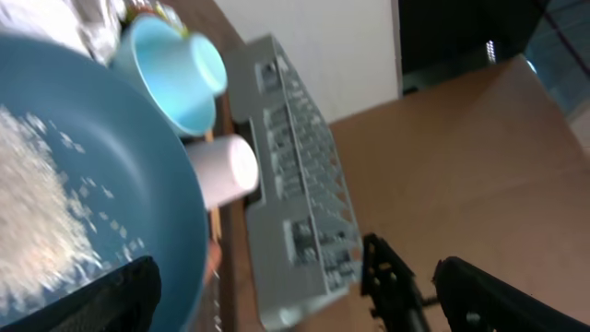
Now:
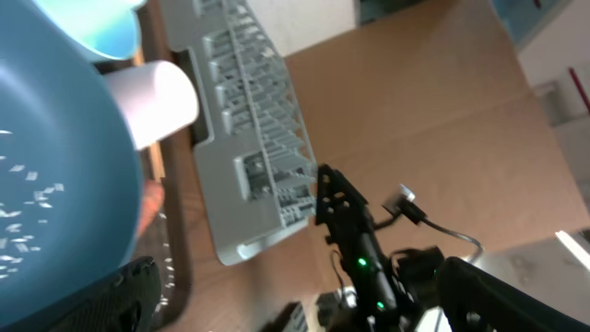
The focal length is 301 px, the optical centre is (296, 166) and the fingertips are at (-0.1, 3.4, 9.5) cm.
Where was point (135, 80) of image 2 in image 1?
[211, 154]
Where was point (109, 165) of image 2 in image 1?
[183, 225]
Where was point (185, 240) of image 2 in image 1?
[234, 300]
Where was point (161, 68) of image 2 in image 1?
[234, 144]
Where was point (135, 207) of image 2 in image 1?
[202, 256]
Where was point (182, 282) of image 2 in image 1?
out of view
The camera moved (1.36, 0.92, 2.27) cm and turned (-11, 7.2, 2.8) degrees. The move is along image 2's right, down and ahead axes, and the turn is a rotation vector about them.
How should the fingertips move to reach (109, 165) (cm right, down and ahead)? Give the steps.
Match in image 1: (183, 225)
Lens distortion: small
Corrected for the turn = (183, 225) rotated by (11, -7.2, -2.8) degrees = (142, 175)
Parallax in x = 142 - 109 = 33 px
Pixels from centre = 142 - 296 = -154 px
Depth = (focal length * move right - pixels from centre * move ahead) / parallax = (301 * 1.36 - (-154) * 2.27) / 33 = (409.36 - (-349.58)) / 33 = 758.94 / 33 = 23.0 cm
Right of the camera ~ -14.5 cm
Down from the camera ~ -0.1 cm
Offset = (right, down, depth) - fingertips = (-14.5, -0.1, 23.0) - (-0.1, 3.4, 9.5) = (-14.4, -3.5, 13.5) cm
Between the fingers? no
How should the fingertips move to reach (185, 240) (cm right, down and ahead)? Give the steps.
Match in image 1: (234, 300)
Lens distortion: small
Corrected for the turn = (234, 300) rotated by (11, -7.2, -2.8) degrees = (204, 242)
Parallax in x = 204 - 185 = 19 px
Pixels from centre = 204 - 296 = -92 px
Depth = (focal length * move right - pixels from centre * move ahead) / parallax = (301 * 1.36 - (-92) * 2.27) / 19 = (409.36 - (-208.84)) / 19 = 618.2 / 19 = 32.5 cm
Right of the camera = (x - centre x) * depth / focal length = (185 - 296) * 32.5 / 301 = -12.0 cm
Down from the camera = (y - centre y) * depth / focal length = (240 - 166) * 32.5 / 301 = 8.0 cm
Offset = (right, down, depth) - fingertips = (-12.0, 8.0, 32.5) - (-0.1, 3.4, 9.5) = (-11.9, 4.6, 23.0) cm
Between the fingers? no
